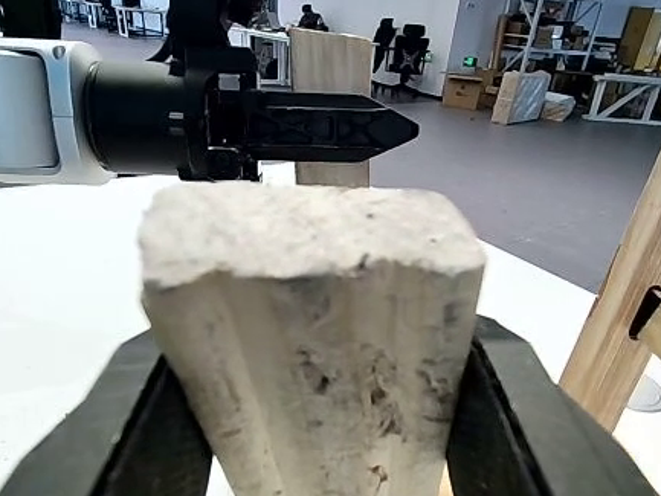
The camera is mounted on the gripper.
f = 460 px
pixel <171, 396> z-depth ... 7.1 cm
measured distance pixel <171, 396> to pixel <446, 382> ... 4.4 cm
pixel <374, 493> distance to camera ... 8.5 cm
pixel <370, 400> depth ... 7.1 cm
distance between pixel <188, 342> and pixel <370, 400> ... 3.0 cm
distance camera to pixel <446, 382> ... 7.4 cm
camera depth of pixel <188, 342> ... 6.5 cm
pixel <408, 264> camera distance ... 6.2 cm
